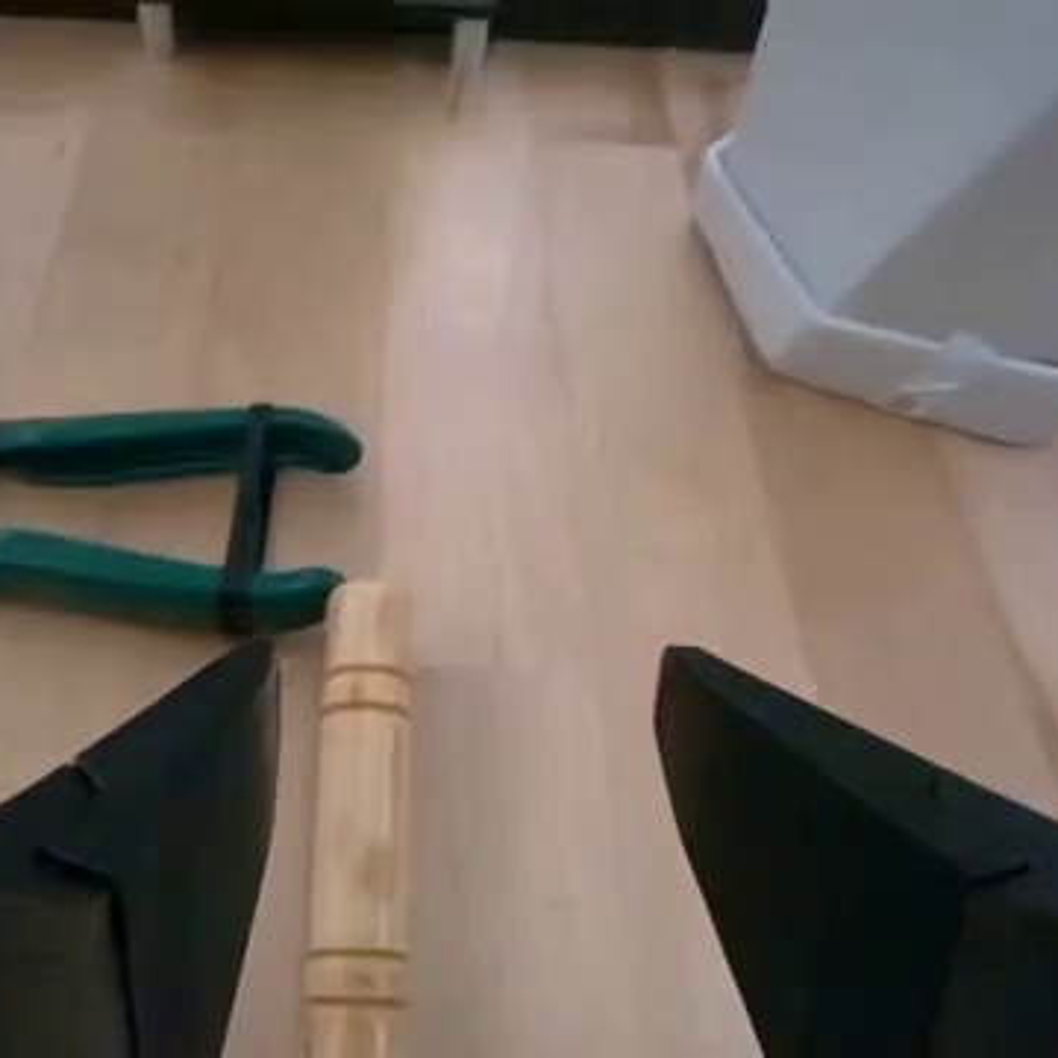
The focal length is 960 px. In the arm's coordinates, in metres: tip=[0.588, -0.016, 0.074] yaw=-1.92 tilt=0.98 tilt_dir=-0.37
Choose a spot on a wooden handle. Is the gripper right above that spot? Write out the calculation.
Wooden handle: at (351, 971)
Going straight down, the gripper lands at: (433, 886)
Offset right in the picture ≈ -0.014 m
Offset up in the picture ≈ -0.017 m
Picture right, in the arm's axes = (cos(yaw), sin(yaw)) = (cos(-1.92), sin(-1.92)) = (-0.342, -0.940)
Picture up, in the arm's axes = (-sin(yaw), cos(yaw)) = (0.940, -0.342)
Move = offset right × picture right + offset up × picture up = -0.014 × (-0.342, -0.940) + (-0.017) × (0.940, -0.342) = (-0.011, 0.019) m
Target = tip + move = (0.588, -0.016) + (-0.011, 0.019) = (0.577, 0.003) m
Distance to move = √((-0.011)² + 0.019²) = 0.022 m
Lined up (within 0.02 m)? 0.022 ≥ 0.02, so no
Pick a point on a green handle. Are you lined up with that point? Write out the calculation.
Green handle: at (13, 562)
Going straight down, the gripper lands at: (433, 886)
Offset right in the picture ≈ -0.085 m
Offset up in the picture ≈ 0.059 m
Picture right, in the arm's axes = (cos(yaw), sin(yaw)) = (cos(-1.92), sin(-1.92)) = (-0.342, -0.940)
Picture up, in the arm's axes = (-sin(yaw), cos(yaw)) = (0.940, -0.342)
Move = offset right × picture right + offset up × picture up = -0.085 × (-0.342, -0.940) + 0.059 × (0.940, -0.342) = (0.085, 0.060) m
Target = tip + move = (0.588, -0.016) + (0.085, 0.060) = (0.673, 0.044) m
Distance to move = √(0.085² + 0.060²) = 0.104 m
Lined up (within 0.02 m)? 0.104 ≥ 0.02, so no
